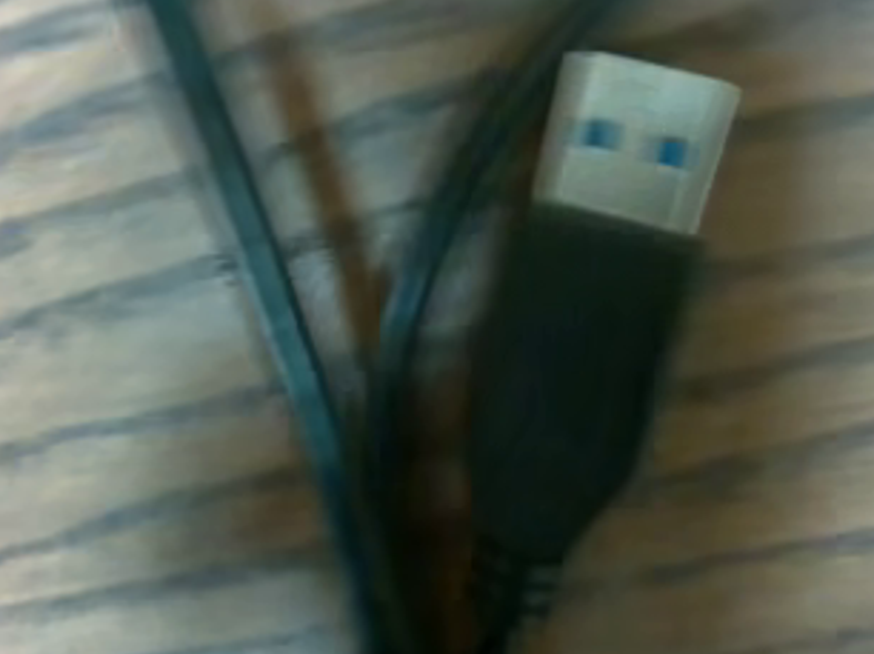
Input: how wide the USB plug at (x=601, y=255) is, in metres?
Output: approximately 0.016 metres
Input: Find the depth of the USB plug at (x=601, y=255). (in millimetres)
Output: approximately 77 millimetres
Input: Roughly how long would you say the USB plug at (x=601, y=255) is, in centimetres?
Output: approximately 5.3 centimetres
